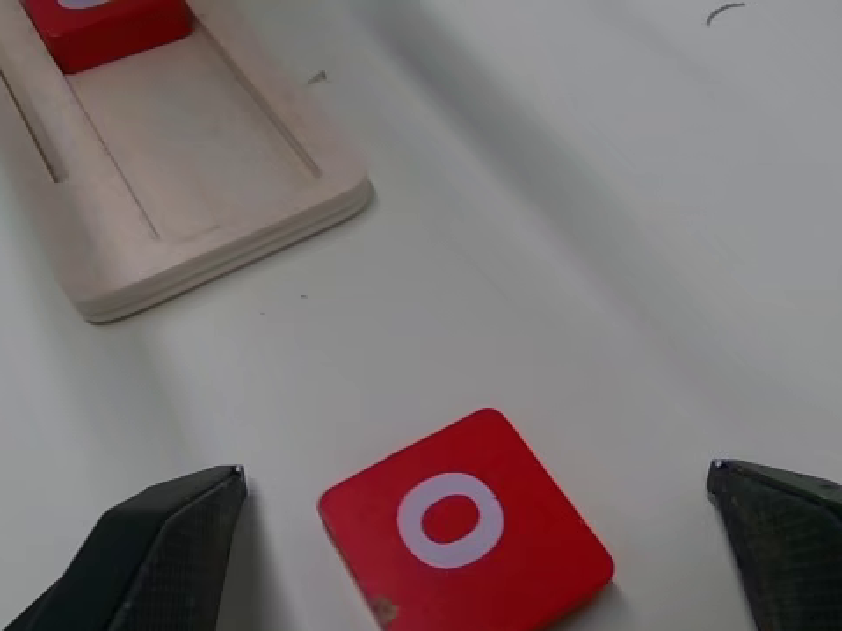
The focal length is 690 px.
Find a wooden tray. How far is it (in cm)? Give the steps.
Position in the image: (171, 162)
Edges: (15, 169), (261, 52)
Size in pixels = sqrt((261 - 15)**2 + (169 - 52)**2) = 272 px
Real size ~ 5.9 cm
Distance from the camera = focal length * real size / size in pixels = 690 * 5.9 / 272 = 15.0 cm
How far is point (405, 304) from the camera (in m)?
0.13
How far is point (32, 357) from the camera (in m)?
0.12
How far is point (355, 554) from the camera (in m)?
0.09
